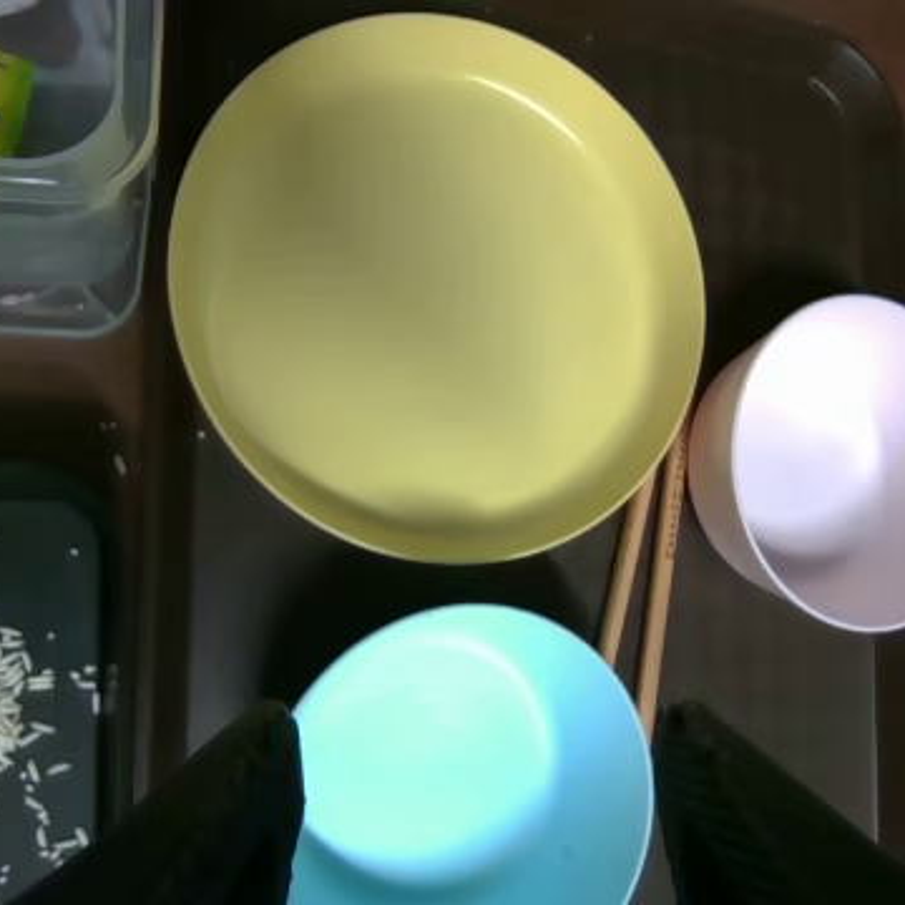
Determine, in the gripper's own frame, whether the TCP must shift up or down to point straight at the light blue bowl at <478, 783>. down
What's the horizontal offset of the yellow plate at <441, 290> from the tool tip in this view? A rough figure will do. 1 cm left
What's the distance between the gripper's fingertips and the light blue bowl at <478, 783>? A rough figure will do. 20 cm
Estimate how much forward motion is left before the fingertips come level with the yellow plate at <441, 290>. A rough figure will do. 21 cm
